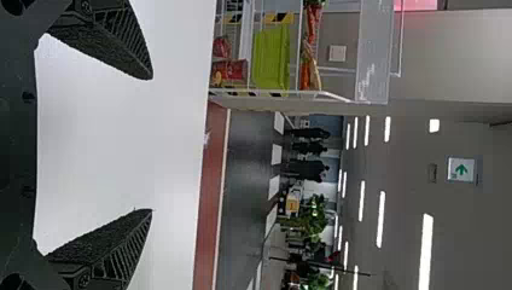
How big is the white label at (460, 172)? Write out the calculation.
Actual size ≈ 22.4 cm
Edge pixels: (460, 180), (462, 158)
Size in pixels = √((462 - 460)² + (180 - 158)²) = 22 px
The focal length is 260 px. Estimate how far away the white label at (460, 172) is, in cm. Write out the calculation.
Depth = focal length · actual size / size in pixels = 260 · 22.4 / 22 = 264.7 cm
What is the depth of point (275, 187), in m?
7.876
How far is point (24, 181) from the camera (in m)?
0.088
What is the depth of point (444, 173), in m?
3.349
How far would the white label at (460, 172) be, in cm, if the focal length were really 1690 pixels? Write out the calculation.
Depth = focal length · actual size / size in pixels = 1690 · 22.4 / 22 = 1720.7 cm
